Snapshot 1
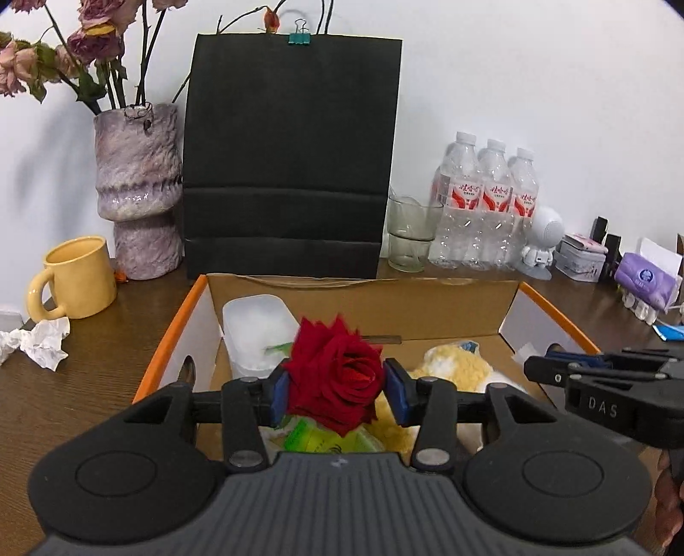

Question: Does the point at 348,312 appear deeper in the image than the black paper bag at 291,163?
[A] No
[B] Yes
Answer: A

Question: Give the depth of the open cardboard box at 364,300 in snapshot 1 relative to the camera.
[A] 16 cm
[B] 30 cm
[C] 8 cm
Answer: B

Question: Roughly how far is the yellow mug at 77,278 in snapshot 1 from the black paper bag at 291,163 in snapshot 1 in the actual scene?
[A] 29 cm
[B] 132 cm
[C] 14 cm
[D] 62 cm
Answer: A

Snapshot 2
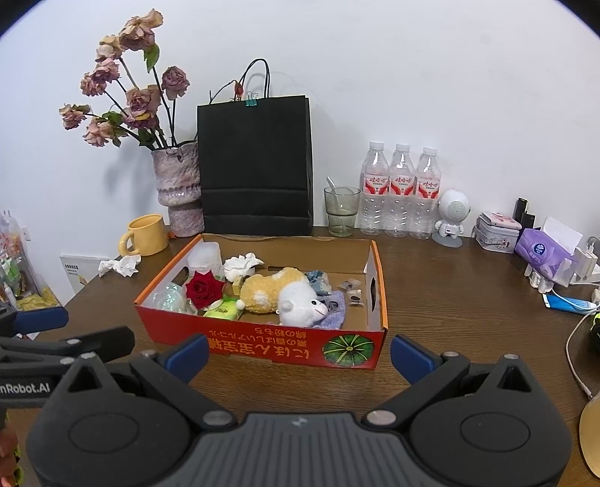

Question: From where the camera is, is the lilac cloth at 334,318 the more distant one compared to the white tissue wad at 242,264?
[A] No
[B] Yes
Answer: A

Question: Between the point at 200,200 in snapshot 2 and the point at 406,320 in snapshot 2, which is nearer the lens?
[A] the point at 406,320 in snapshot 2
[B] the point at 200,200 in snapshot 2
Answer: A

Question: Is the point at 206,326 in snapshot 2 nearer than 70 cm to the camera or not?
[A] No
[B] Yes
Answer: B

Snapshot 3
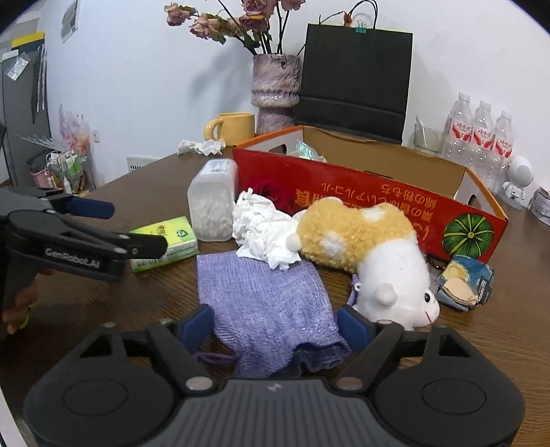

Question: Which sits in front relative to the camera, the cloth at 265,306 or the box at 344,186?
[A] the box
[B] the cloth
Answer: B

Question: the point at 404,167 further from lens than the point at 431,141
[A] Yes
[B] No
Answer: B

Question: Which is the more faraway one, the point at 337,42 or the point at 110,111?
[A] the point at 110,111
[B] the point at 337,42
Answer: A

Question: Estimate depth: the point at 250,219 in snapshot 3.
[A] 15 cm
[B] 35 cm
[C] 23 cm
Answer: C

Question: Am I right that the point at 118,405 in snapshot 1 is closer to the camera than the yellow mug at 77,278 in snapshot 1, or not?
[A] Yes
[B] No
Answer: A

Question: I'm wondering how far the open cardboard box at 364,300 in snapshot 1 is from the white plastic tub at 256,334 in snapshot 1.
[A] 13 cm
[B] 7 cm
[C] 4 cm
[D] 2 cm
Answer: A

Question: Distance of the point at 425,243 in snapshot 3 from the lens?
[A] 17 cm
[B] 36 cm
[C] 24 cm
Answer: C

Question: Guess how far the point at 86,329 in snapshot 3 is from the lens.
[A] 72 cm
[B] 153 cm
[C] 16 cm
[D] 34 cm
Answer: C

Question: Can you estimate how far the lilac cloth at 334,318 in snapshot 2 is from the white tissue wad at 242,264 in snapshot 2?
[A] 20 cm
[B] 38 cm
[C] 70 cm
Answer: A

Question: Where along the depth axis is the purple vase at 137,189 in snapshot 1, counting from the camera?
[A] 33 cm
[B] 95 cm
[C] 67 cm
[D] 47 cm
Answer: A

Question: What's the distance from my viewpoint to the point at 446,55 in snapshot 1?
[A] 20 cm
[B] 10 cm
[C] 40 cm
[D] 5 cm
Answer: C

